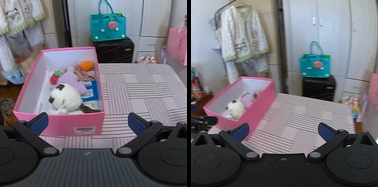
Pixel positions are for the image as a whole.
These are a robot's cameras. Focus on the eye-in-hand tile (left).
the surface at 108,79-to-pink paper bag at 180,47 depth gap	38.0 centimeters
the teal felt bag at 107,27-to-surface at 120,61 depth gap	19.6 centimeters
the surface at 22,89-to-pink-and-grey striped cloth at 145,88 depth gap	16.2 centimeters
